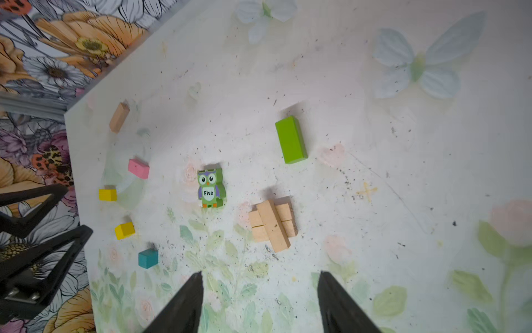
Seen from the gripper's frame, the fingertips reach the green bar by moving 4.4 centimetres right, 2.2 centimetres up and 20.7 centimetres forward.
